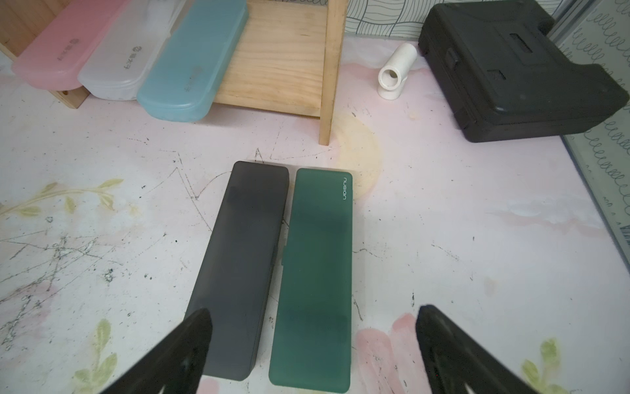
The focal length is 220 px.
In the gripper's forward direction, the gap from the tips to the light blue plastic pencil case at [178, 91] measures one hundred ninety-four millimetres.
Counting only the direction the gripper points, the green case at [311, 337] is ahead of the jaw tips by fifty-eight millimetres.
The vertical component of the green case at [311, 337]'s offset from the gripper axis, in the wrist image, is one hundred three millimetres down.
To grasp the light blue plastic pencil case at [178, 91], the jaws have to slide left.
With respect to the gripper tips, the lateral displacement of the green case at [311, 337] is one millimetre to the left.
